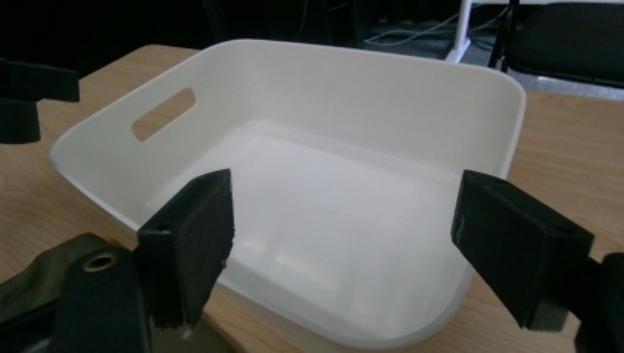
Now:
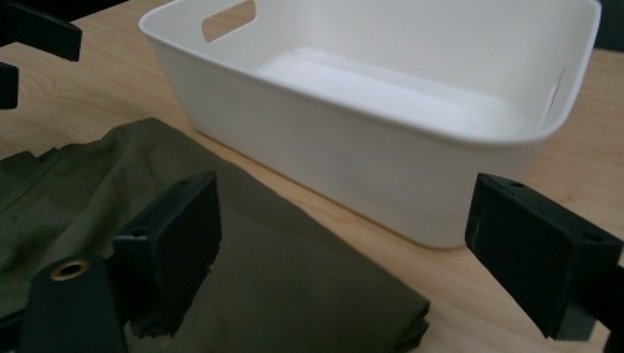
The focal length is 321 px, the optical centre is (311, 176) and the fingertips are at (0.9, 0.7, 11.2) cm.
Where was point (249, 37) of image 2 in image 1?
[191, 123]
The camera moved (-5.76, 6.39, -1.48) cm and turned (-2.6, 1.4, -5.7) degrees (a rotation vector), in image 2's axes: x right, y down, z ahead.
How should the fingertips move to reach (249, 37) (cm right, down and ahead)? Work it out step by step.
Same point in image 1: (191, 123)
Lens distortion: small
Corrected for the turn = (191, 123) rotated by (2.6, -1.4, 5.7) degrees = (188, 95)
Parallax in x = 188 - 249 = -61 px
Pixels from centre = 188 - 311 = -123 px
Depth = (focal length × move right - pixels from centre × move ahead) / parallax = (321 × (-5.76) - (-123) × (-1.48)) / (-61) = (-1848.96 - 182.04) / (-61) = -2031 / (-61) = 33.3 cm
Right of the camera = (x - centre x) × depth / focal length = (249 - 311) × 33.3 / 321 = -6.4 cm
Down from the camera = (y - centre y) × depth / focal length = (37 - 176) × 33.3 / 321 = -14.4 cm
From the fingertips = (right, down, depth) - fingertips = (-6.4, -14.4, 33.3) - (0.9, 0.7, 11.2) = (-7.3, -15.1, 22.1) cm
Between the fingers? no
